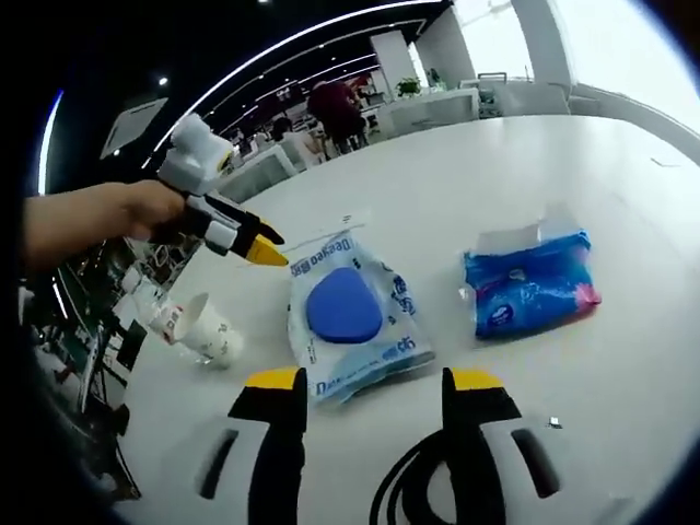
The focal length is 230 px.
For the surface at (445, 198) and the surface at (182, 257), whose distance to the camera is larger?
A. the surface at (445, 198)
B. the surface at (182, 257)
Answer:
B. the surface at (182, 257)
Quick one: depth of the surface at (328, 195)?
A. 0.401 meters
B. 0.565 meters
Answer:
B. 0.565 meters
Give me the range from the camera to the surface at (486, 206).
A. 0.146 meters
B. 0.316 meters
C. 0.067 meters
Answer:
B. 0.316 meters
